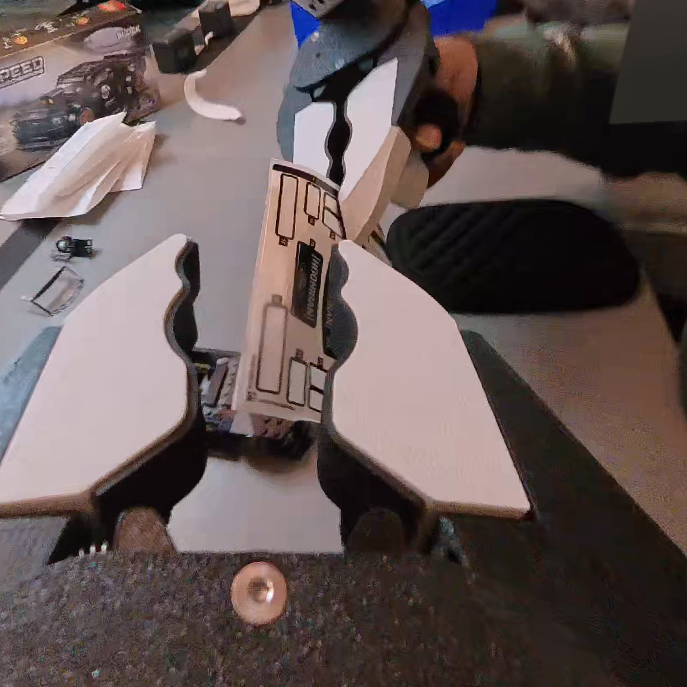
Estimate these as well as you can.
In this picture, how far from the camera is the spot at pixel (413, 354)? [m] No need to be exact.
Its depth is about 0.09 metres.
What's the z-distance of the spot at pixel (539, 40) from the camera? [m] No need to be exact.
I'd estimate 0.29 metres.
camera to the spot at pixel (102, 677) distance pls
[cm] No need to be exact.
It's 4 centimetres away.
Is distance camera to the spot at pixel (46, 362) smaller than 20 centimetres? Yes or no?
Yes
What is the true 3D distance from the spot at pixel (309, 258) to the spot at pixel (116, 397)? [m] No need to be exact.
roughly 0.12 metres
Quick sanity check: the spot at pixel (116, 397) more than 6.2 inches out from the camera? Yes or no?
No
